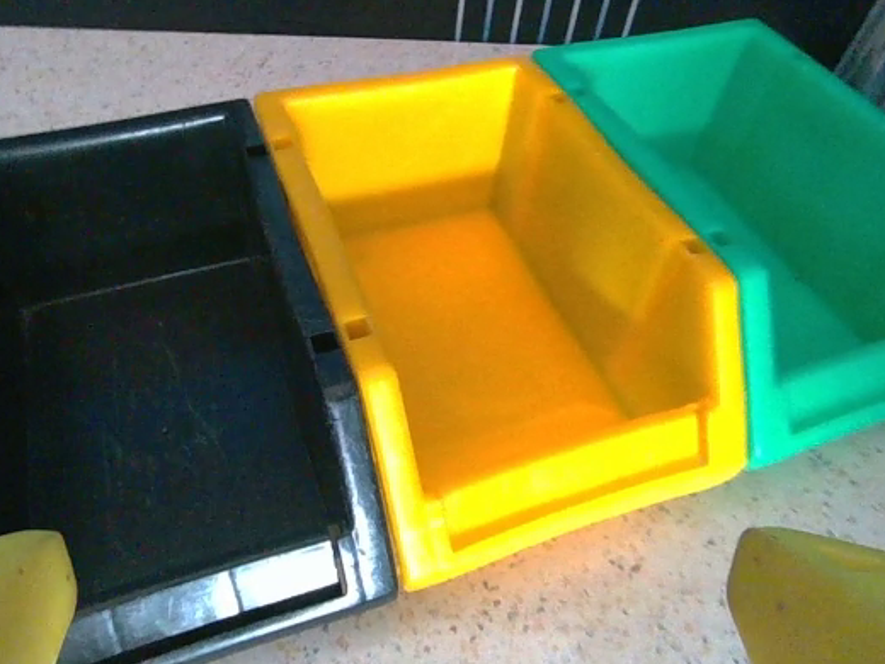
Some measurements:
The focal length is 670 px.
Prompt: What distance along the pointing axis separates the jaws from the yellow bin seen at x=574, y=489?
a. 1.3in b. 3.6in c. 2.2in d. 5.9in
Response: b

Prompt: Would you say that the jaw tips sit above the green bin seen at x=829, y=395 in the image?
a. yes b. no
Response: b

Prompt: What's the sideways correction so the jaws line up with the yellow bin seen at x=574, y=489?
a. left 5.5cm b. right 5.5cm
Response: b

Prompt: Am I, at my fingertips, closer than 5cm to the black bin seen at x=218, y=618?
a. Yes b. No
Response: b

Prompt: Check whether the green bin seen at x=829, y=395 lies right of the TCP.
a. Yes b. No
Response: a

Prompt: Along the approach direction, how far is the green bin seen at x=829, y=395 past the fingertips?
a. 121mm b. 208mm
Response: a

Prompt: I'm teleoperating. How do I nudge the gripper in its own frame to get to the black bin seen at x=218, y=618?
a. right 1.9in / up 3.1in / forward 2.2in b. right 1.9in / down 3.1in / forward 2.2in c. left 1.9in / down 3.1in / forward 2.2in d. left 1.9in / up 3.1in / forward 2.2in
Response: c

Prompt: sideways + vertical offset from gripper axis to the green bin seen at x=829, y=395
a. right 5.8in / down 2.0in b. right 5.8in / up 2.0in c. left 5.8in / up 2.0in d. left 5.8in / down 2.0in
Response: a

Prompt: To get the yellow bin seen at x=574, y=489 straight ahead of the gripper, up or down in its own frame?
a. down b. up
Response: a

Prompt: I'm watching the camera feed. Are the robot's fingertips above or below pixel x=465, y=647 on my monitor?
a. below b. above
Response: b

